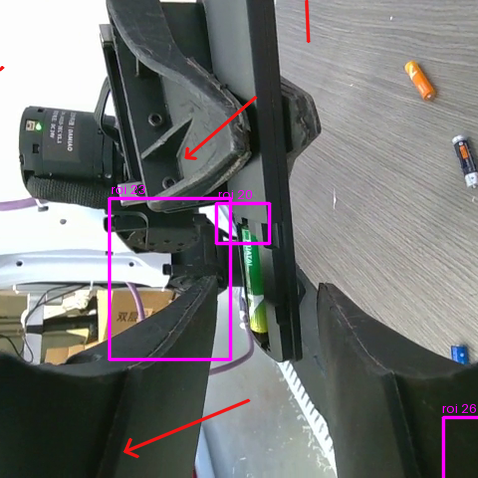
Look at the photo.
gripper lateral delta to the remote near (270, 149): right: 0.2 cm
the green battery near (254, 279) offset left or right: left: 0.4 cm
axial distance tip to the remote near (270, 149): 1.3 cm
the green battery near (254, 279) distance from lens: 14.7 cm
